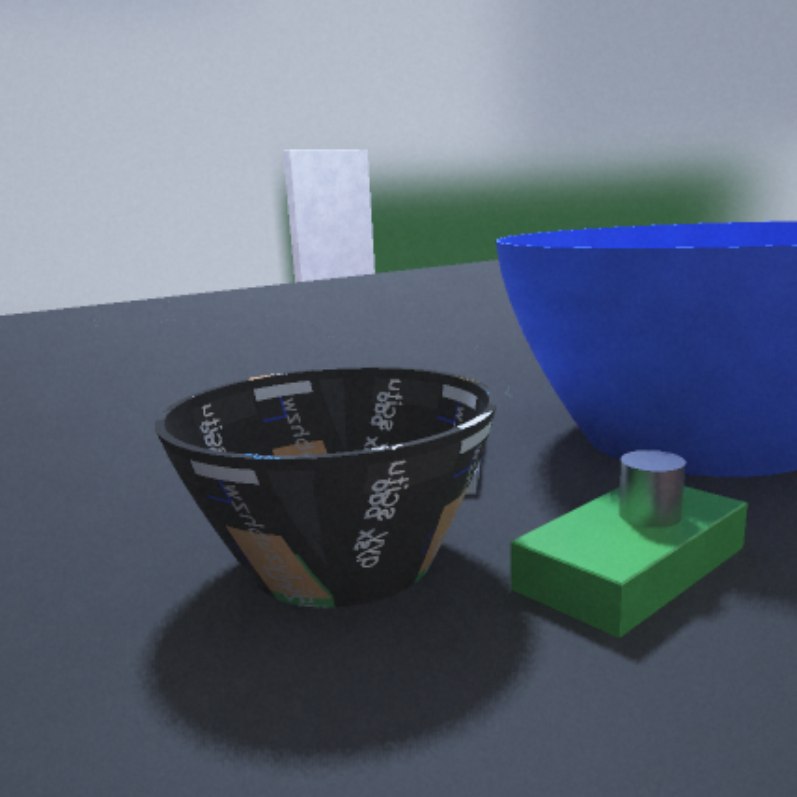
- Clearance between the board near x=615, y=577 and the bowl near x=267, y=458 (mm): 17 mm
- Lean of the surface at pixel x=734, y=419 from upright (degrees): 29°
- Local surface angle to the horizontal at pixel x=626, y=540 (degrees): 0°
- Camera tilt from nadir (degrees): 75°
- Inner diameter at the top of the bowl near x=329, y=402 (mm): 90 mm
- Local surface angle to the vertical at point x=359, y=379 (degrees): 14°
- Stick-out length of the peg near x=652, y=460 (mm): 17 mm
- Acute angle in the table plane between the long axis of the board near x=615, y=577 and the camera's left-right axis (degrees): 41°
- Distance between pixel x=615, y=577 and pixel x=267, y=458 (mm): 87 mm
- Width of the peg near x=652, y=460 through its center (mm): 17 mm
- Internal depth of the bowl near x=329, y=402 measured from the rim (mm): 45 mm
